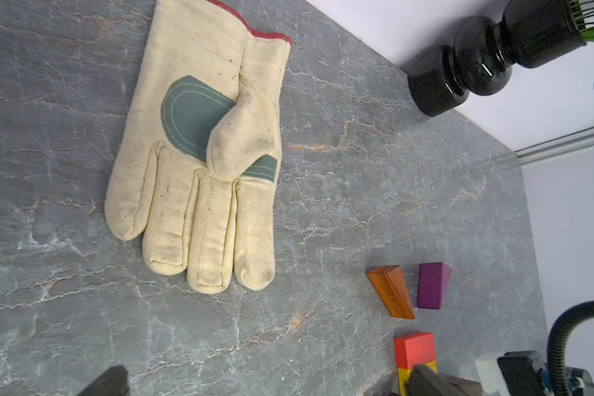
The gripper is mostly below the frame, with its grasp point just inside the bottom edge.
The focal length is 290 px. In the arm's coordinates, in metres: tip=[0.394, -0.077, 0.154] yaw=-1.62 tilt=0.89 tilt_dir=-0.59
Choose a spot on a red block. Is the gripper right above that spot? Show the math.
Red block: pixel (415, 350)
Going straight down, the gripper lands at: (161, 338)
Error right in the picture ≈ 0.289 m
Error up in the picture ≈ -0.028 m
Picture right, in the arm's axes = (cos(yaw), sin(yaw)) = (cos(-1.62), sin(-1.62)) = (-0.049, -0.999)
Picture up, in the arm's axes = (-sin(yaw), cos(yaw)) = (0.999, -0.049)
Move = error right × picture right + error up × picture up = 0.289 × (-0.049, -0.999) + (-0.028) × (0.999, -0.049) = (-0.042, -0.287) m
Goal = tip + move = (0.394, -0.077) + (-0.042, -0.287) = (0.352, -0.364) m
Length of the move = √((-0.042)² + (-0.287)²) = 0.290 m
Lined up (within 0.02 m)? 0.290 ≥ 0.02, so no
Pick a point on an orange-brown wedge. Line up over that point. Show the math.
Orange-brown wedge: pixel (391, 291)
Going straight down, the gripper lands at: (161, 338)
Error right in the picture ≈ 0.245 m
Error up in the picture ≈ 0.035 m
Picture right, in the arm's axes = (cos(yaw), sin(yaw)) = (cos(-1.62), sin(-1.62)) = (-0.049, -0.999)
Picture up, in the arm's axes = (-sin(yaw), cos(yaw)) = (0.999, -0.049)
Move = error right × picture right + error up × picture up = 0.245 × (-0.049, -0.999) + 0.035 × (0.999, -0.049) = (0.023, -0.246) m
Goal = tip + move = (0.394, -0.077) + (0.023, -0.246) = (0.417, -0.323) m
Length of the move = √(0.023² + (-0.246)²) = 0.247 m
Lined up already (within 0.02 m)? 0.247 ≥ 0.02, so no
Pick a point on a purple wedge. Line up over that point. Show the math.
Purple wedge: pixel (432, 284)
Going straight down, the gripper lands at: (161, 338)
Error right in the picture ≈ 0.329 m
Error up in the picture ≈ 0.043 m
Picture right, in the arm's axes = (cos(yaw), sin(yaw)) = (cos(-1.62), sin(-1.62)) = (-0.049, -0.999)
Picture up, in the arm's axes = (-sin(yaw), cos(yaw)) = (0.999, -0.049)
Move = error right × picture right + error up × picture up = 0.329 × (-0.049, -0.999) + 0.043 × (0.999, -0.049) = (0.027, -0.331) m
Goal = tip + move = (0.394, -0.077) + (0.027, -0.331) = (0.421, -0.408) m
Length of the move = √(0.027² + (-0.331)²) = 0.332 m
Lined up already (within 0.02 m)? 0.332 ≥ 0.02, so no
